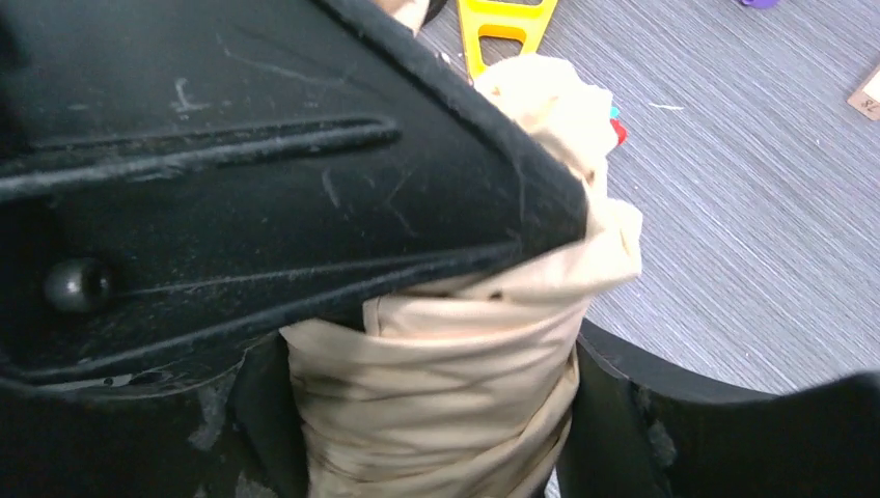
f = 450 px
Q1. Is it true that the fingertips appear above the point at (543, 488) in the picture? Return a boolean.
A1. True

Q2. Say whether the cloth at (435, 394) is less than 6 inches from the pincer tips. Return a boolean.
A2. True

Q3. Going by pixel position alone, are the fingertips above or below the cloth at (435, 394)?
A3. Above

